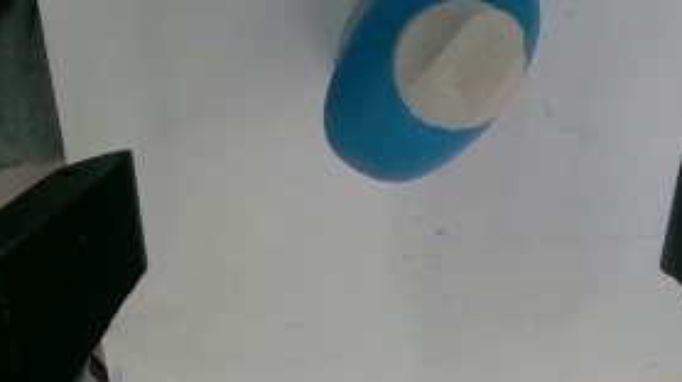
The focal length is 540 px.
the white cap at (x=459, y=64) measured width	31 mm
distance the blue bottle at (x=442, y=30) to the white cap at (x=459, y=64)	9 mm
